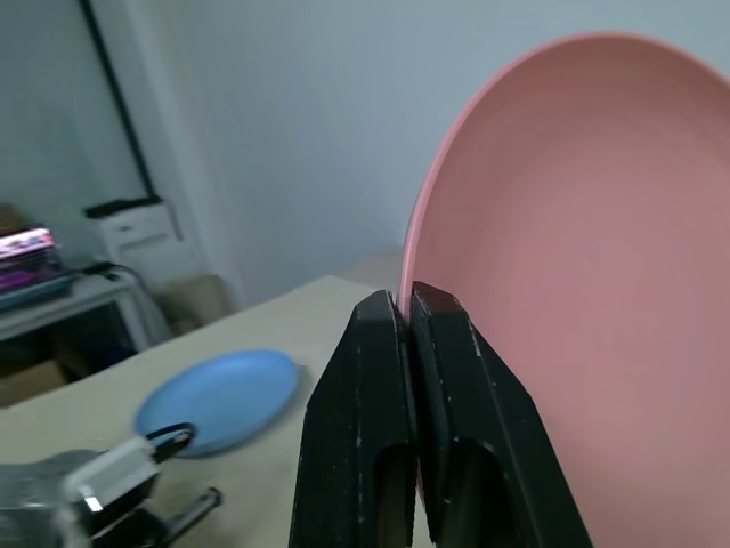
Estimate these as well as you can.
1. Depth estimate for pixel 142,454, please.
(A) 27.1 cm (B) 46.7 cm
A
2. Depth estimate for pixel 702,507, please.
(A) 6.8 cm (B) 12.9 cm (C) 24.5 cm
B
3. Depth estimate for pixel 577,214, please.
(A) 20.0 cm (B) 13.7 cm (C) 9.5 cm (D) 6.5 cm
B
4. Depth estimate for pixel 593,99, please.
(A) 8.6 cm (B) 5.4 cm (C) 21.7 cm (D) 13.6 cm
D
